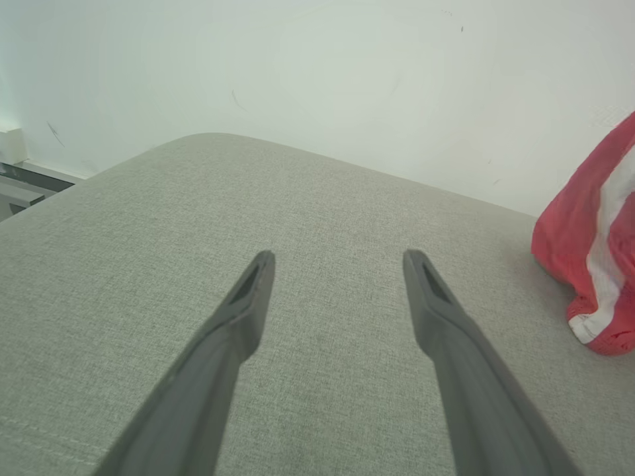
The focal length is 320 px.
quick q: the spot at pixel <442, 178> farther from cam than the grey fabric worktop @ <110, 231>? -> Yes
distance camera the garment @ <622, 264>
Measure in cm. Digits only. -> 24.5
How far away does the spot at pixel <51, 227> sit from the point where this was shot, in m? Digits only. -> 0.288
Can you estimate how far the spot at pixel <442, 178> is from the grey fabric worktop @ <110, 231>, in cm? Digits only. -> 63.5
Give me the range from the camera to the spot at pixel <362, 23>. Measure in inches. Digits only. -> 23.6
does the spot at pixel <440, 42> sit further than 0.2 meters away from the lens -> Yes
